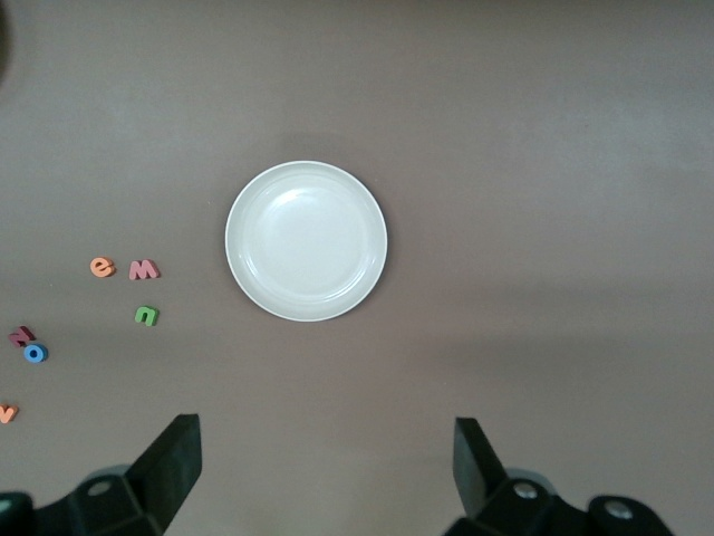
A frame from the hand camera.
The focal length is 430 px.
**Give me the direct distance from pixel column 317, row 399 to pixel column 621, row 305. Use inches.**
Just about 16.8 inches.

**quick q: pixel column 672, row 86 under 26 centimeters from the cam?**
no

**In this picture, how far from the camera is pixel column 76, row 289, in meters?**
0.566 meters, roughly.

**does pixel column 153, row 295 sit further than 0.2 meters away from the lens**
yes

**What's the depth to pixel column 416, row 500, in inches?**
Around 24.4 inches.

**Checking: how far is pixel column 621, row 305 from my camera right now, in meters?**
Estimated at 0.569 meters.

